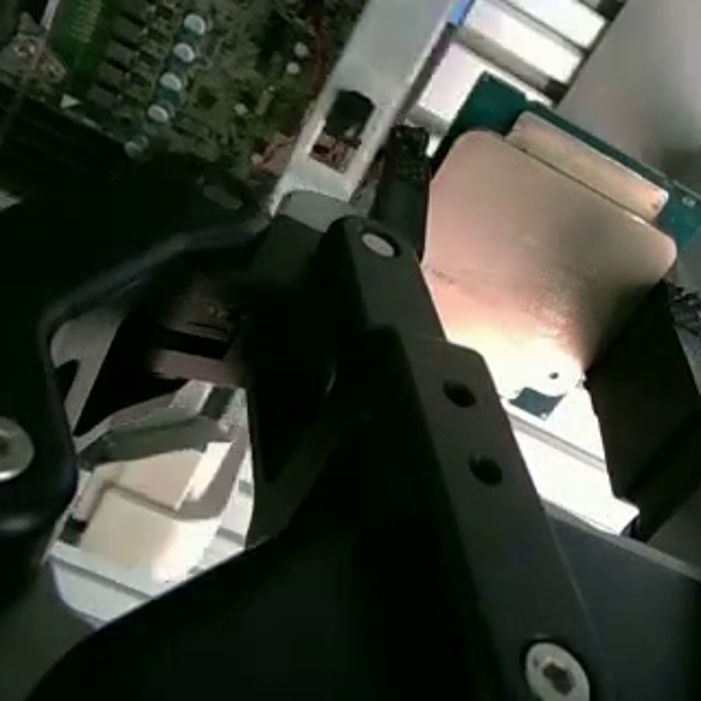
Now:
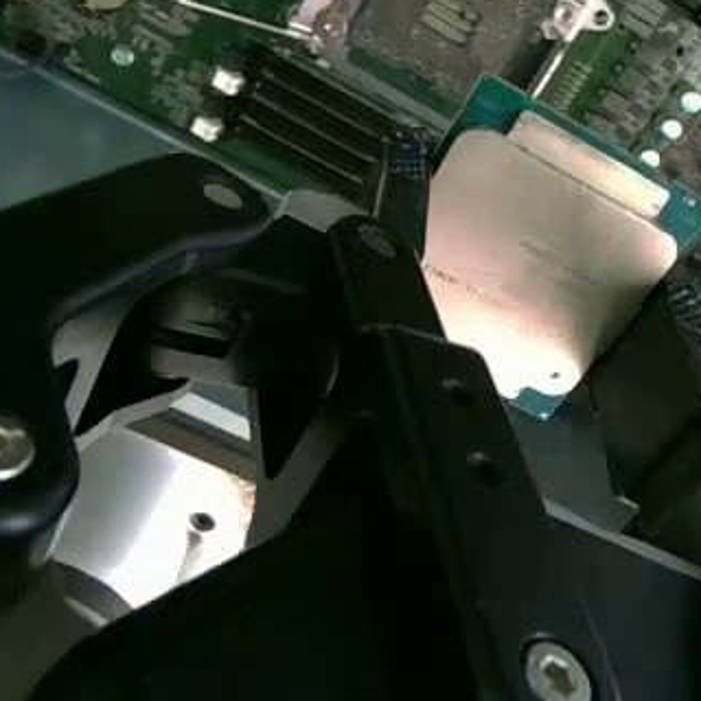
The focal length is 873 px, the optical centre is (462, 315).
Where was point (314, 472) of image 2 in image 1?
on the gripper
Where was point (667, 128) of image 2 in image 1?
[179, 52]
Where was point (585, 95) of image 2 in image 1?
[105, 21]
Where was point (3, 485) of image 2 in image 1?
on the gripper
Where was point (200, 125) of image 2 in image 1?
out of view
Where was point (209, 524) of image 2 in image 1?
out of view
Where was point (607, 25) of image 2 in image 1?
out of view
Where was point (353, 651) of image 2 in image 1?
on the gripper
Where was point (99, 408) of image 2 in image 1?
on the gripper
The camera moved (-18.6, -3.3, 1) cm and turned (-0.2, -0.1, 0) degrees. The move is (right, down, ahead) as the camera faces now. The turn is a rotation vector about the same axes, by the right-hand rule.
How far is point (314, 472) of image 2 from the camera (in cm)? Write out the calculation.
Match in image 1: it moves with the camera, so can't triangulate
Depth by eye: about 9.4 cm
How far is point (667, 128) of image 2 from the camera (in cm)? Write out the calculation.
Match in image 1: (179, 52)
Lens distortion: small
Corrected for the turn = (179, 52) rotated by (0.2, 0.1, 0) degrees = (180, 49)
Shift in x = 180 - 667 = -487 px
Pixels from centre = 180 - 462 = -282 px
Depth = (focal length * move right - pixels from centre * move ahead) / shift = (873 * (-18.6) - (-282) * 1) / (-487) = (-16237.8 - (-282)) / (-487) = -15955.8 / (-487) = 32.8 cm
